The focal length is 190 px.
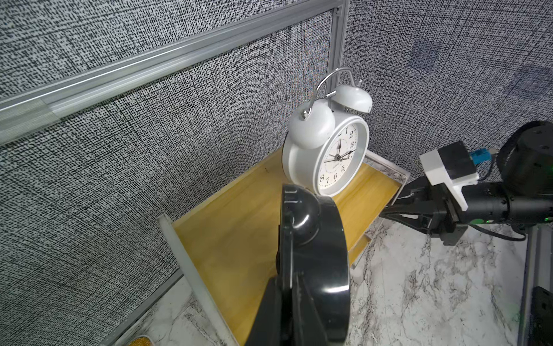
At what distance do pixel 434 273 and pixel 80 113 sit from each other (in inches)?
32.43

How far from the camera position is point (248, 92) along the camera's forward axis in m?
0.516

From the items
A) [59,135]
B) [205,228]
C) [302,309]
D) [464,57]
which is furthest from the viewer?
[464,57]

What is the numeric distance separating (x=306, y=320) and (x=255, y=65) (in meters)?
0.536

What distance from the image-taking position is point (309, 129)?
0.190 m

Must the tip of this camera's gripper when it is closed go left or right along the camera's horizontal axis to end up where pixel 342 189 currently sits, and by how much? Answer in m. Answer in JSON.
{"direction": "right", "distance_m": 0.083}

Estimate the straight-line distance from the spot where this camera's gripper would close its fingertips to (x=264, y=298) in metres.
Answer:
0.021

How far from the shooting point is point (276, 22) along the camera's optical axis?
45.4cm

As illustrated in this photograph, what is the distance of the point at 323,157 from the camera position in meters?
0.207

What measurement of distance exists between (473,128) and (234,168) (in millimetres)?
714

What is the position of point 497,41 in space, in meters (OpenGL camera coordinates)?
(0.495, 0.292, -0.445)

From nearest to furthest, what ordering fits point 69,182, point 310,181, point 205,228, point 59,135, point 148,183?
point 310,181 → point 205,228 → point 59,135 → point 69,182 → point 148,183

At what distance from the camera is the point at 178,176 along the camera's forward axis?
1.545ft

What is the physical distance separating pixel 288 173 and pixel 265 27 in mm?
374

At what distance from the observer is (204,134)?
47.5cm

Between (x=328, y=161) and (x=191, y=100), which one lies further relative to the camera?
(x=191, y=100)

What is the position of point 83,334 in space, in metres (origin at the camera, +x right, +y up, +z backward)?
(-0.461, -0.342, -0.444)

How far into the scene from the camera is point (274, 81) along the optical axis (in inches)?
22.34

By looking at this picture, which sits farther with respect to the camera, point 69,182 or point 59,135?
point 69,182

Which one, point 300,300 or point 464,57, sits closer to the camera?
point 300,300

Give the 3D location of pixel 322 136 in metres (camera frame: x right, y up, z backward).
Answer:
(0.039, 0.037, -0.190)

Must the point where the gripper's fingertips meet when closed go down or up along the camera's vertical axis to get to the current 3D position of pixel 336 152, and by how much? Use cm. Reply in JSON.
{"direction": "up", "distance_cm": 7.7}

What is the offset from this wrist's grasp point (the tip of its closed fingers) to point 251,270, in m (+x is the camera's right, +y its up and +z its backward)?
(-0.036, -0.051, -0.126)

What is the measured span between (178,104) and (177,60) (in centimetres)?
9.2

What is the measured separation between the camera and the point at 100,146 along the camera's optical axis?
13.19 inches

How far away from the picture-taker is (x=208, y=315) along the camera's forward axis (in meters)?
0.192

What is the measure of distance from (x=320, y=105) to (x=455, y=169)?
0.605 ft
